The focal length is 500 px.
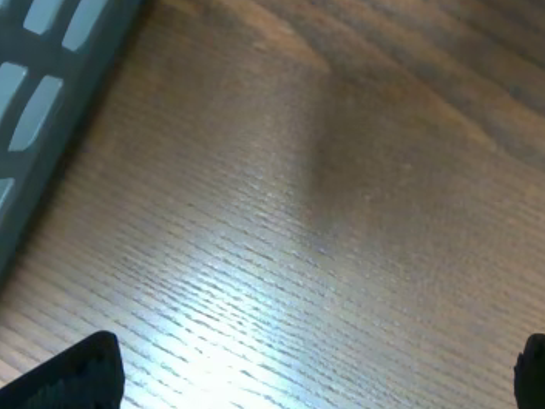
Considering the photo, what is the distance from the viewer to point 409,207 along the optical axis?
20.3cm

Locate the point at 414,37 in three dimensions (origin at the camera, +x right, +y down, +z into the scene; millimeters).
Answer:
(59, -69, 200)

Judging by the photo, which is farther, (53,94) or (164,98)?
(164,98)

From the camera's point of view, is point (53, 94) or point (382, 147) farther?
point (382, 147)

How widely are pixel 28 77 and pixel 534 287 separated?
19.7cm

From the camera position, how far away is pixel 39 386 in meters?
0.076

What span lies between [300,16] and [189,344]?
146mm

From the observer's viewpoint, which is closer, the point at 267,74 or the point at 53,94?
the point at 53,94

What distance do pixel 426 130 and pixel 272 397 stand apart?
0.129 meters

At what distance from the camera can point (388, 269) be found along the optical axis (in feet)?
0.674

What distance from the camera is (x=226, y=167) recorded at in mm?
213

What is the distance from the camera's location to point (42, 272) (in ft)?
0.739

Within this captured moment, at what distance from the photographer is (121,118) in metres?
0.218

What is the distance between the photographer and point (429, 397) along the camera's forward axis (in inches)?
8.07

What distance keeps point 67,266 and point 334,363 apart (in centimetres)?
12.1

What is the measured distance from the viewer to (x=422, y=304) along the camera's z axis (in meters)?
0.204

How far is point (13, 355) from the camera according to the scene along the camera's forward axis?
9.00 inches

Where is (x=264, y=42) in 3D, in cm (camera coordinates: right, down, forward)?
(-0.3, -6.8, 20.8)

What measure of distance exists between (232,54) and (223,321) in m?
0.112

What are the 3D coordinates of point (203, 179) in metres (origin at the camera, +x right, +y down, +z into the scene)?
(-0.029, -0.011, 0.214)

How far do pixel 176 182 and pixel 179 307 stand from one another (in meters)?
0.053
